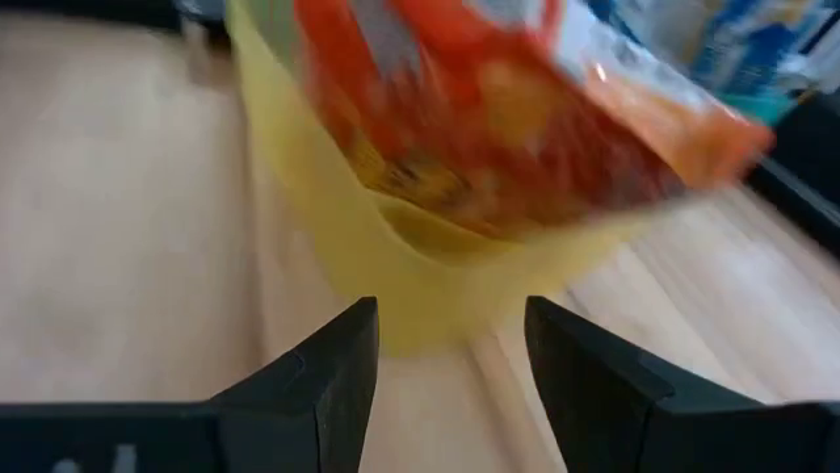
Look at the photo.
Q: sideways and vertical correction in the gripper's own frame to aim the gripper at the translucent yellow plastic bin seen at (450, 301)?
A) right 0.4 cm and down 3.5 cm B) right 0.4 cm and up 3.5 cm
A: A) right 0.4 cm and down 3.5 cm
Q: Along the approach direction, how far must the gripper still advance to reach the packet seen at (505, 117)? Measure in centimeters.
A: 1.5 cm.
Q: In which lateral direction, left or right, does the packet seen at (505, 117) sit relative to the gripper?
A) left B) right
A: B) right
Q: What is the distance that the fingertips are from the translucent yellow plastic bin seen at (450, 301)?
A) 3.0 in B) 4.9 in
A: A) 3.0 in
